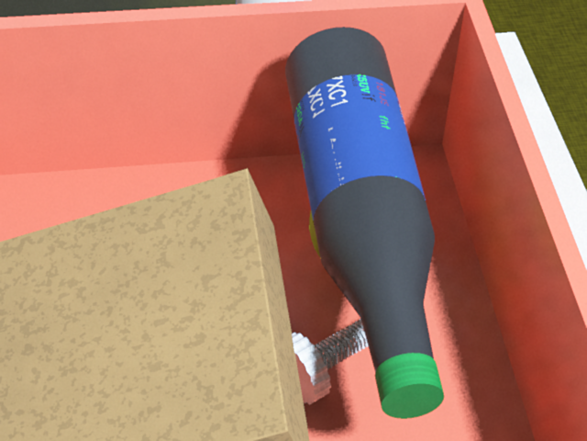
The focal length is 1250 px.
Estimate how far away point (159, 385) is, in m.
0.547
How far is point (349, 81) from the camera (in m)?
0.680
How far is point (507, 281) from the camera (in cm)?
70.9
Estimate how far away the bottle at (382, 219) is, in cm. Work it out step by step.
Real size: about 5.8 cm
Opposite edges: (316, 236), (427, 209)
Size in pixels = sqrt((427 - 316)^2 + (236 - 209)^2) = 114 px
Distance from the camera = focal length * real size / size in pixels = 1250 * 5.8 / 114 = 63.6 cm
